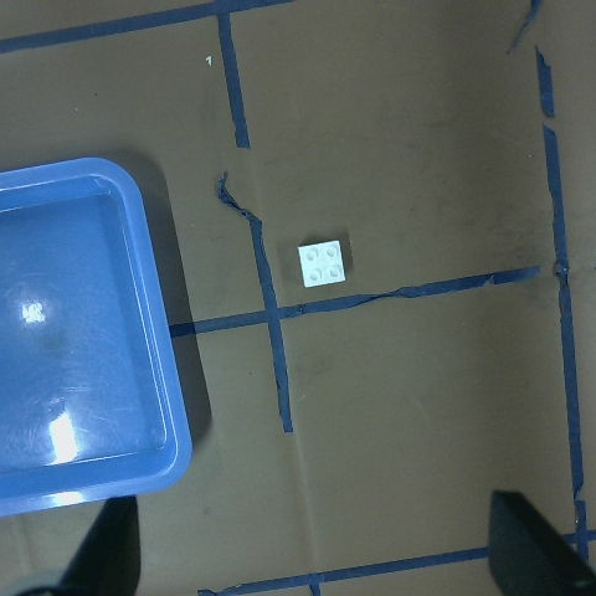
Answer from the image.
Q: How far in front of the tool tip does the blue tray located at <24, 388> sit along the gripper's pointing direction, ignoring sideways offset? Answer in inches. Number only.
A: 12.5
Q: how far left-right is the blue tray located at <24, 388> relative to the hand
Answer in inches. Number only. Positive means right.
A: -8.5
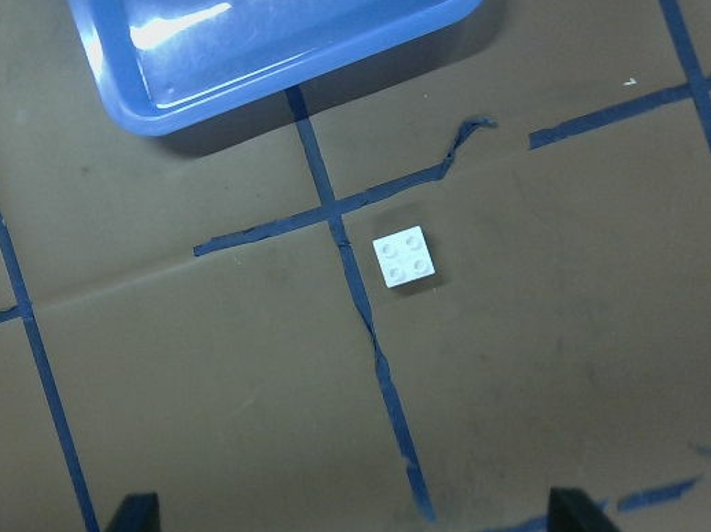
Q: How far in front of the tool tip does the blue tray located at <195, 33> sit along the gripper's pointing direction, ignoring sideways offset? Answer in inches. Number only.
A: 12.0
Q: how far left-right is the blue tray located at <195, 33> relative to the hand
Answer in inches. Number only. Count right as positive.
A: -3.5
